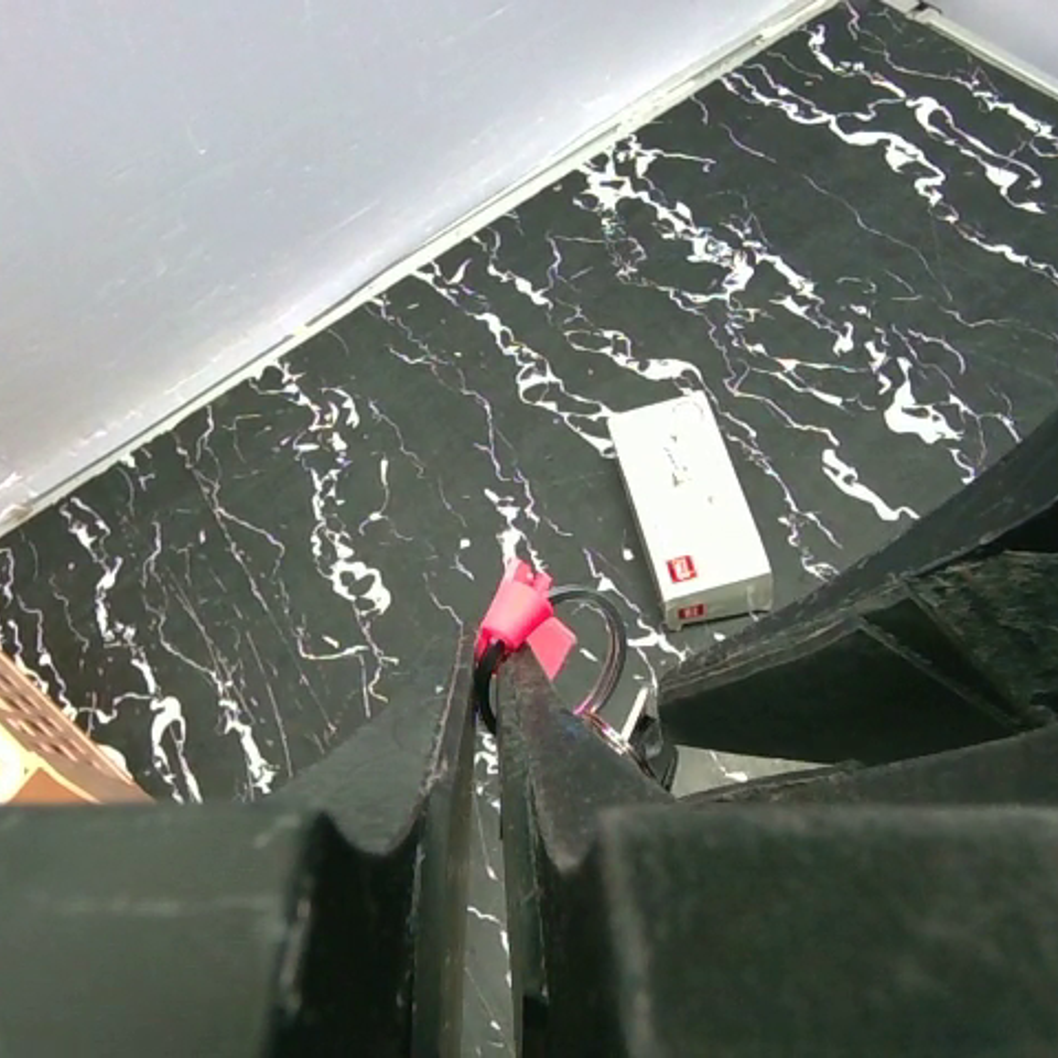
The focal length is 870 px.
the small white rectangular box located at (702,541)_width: 0.05 metres.
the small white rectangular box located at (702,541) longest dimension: 0.12 metres.
